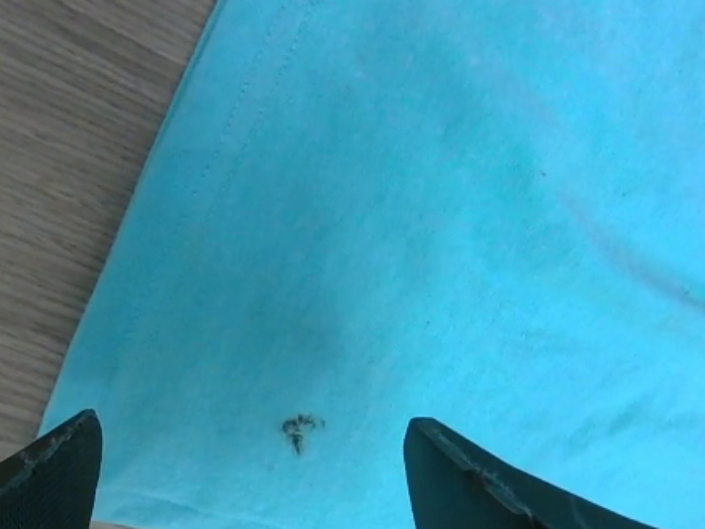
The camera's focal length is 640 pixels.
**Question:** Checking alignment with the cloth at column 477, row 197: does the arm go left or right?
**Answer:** right

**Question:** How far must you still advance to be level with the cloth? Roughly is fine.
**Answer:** around 6 cm

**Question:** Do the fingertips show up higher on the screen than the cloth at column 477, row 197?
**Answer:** no

